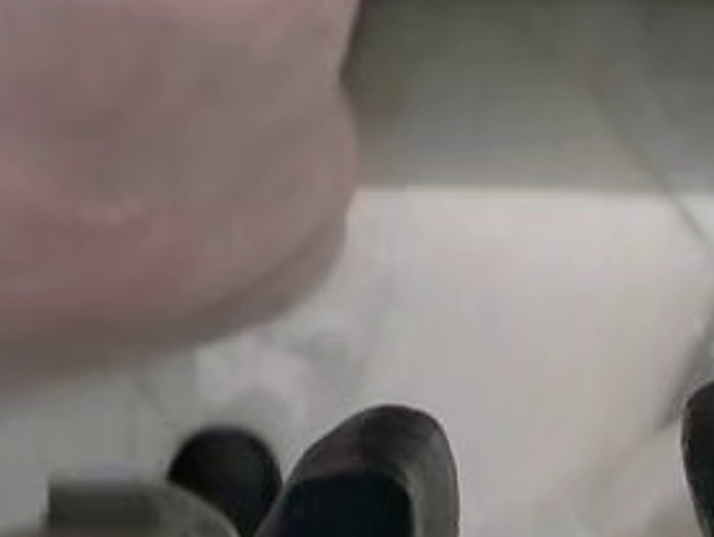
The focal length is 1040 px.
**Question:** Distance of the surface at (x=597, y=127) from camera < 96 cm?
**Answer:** Yes.

